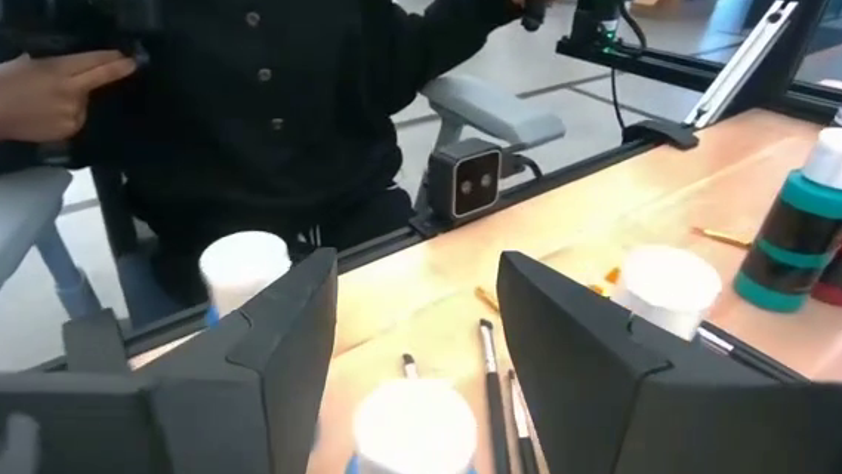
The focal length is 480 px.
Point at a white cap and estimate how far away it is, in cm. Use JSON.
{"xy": [830, 168], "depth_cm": 22.9}
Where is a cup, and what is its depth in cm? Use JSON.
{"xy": [669, 286], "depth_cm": 14.3}
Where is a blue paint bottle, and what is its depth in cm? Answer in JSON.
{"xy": [814, 212], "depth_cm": 23.7}
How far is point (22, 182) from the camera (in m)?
0.532
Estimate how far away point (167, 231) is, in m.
0.687
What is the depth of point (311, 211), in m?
0.672
